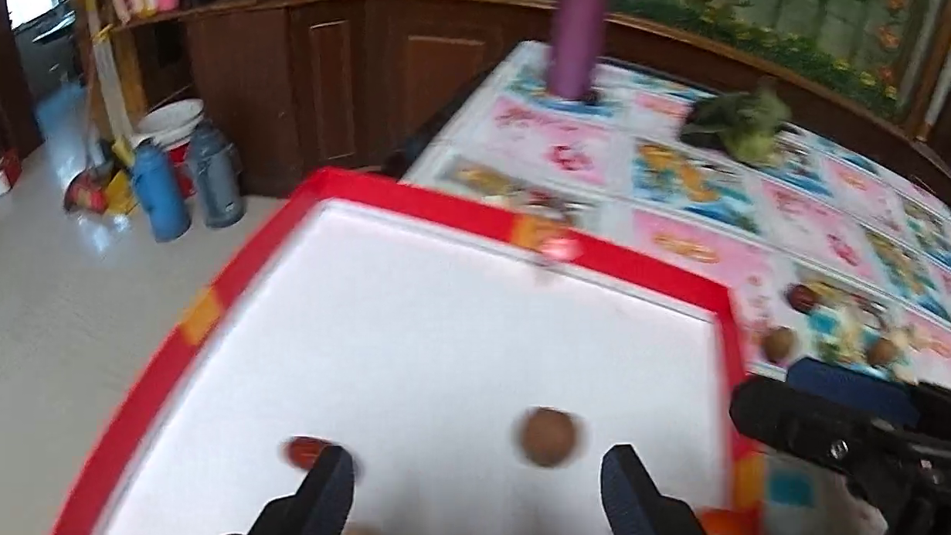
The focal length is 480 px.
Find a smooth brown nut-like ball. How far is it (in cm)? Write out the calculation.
Position in the image: (546, 434)
Opposite edges: (538, 465), (557, 409)
Apparent size = √((557 − 538)² + (465 − 409)²) = 59 px
Real size ≈ 2.4 cm
Depth = focal length × real size / apparent size = 480 × 2.4 / 59 = 19.5 cm
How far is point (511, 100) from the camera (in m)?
0.454
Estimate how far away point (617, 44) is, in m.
1.083
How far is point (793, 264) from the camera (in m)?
0.329
